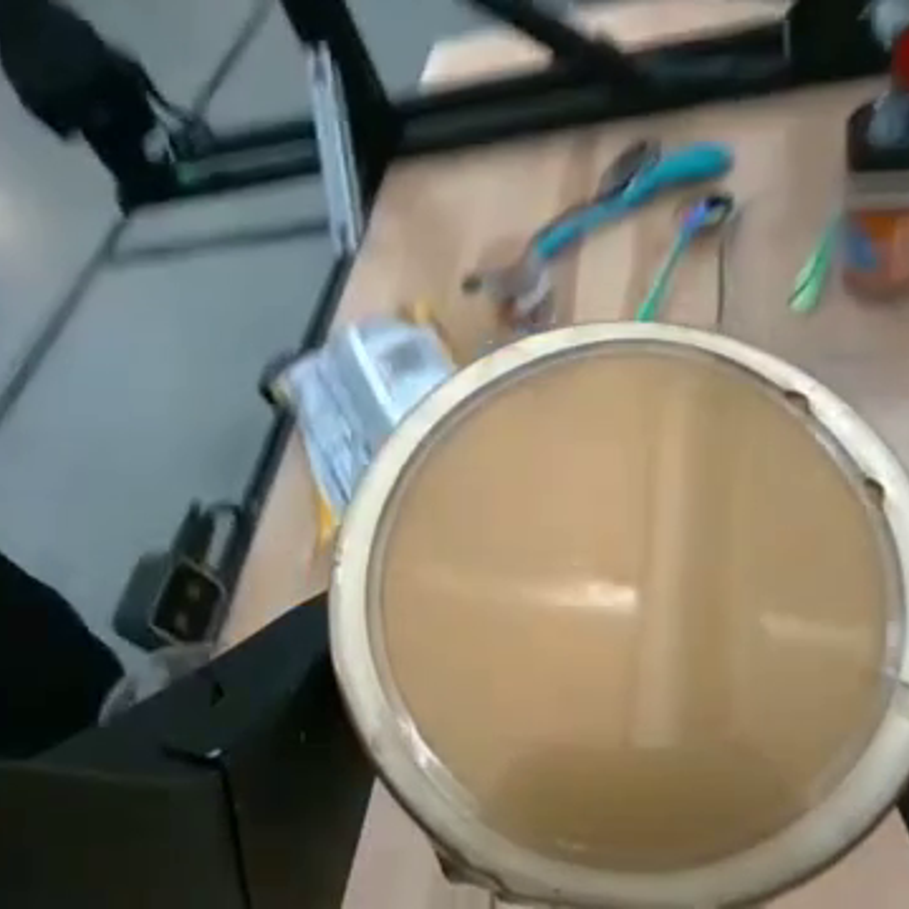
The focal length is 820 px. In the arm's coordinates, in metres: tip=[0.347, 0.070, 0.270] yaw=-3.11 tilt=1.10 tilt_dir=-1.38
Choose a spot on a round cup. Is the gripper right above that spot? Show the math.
Round cup: at (637, 607)
Going straight down, the gripper lands at: (615, 597)
Gap right in the image ≈ 0.006 m
Gap up in the image ≈ -0.016 m
Image right, in the arm's axes = (cos(yaw), sin(yaw)) = (cos(-3.11), sin(-3.11)) = (-1.000, -0.032)
Image up, in the arm's axes = (-sin(yaw), cos(yaw)) = (0.032, -1.000)
Move = gap right × image right + gap up × image up = 0.006 × (-1.000, -0.032) + (-0.016) × (0.032, -1.000) = (-0.007, 0.016) m
New position = tip + move = (0.347, 0.070) + (-0.007, 0.016) = (0.340, 0.086) m
Distance to move = √((-0.007)² + 0.016²) = 0.017 m
Lined up (within 0.02 m)? 0.017 < 0.02, so yes
